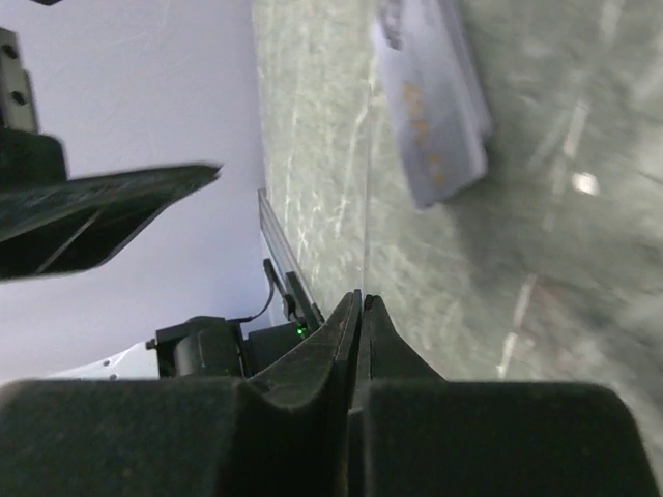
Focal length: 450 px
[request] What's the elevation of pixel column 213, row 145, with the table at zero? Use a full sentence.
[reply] Pixel column 213, row 145 is 6.0 centimeters above the table.
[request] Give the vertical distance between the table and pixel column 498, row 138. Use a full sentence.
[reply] Pixel column 498, row 138 is 0.0 centimeters above the table.
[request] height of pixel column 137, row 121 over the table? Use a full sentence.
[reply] Relative to the table, the height of pixel column 137, row 121 is 14.6 centimeters.
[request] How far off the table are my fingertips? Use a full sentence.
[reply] The tool tip's height over the table is 5.4 centimeters.
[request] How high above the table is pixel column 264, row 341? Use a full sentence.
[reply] Relative to the table, the height of pixel column 264, row 341 is 5.6 centimeters.
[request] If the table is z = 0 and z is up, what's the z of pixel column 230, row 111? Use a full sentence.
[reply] Relative to the table, the height of pixel column 230, row 111 is 3.2 centimeters.
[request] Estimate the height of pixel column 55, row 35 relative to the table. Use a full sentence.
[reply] Pixel column 55, row 35 is 20.7 centimeters above the table.
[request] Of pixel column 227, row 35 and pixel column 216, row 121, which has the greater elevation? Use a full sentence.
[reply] The one that's higher is pixel column 216, row 121.
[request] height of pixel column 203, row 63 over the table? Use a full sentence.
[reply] Relative to the table, the height of pixel column 203, row 63 is 5.9 centimeters.
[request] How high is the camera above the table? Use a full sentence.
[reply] The camera is 10.0 centimeters above the table.
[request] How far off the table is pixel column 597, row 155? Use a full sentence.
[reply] Pixel column 597, row 155 is 0.0 centimeters above the table.
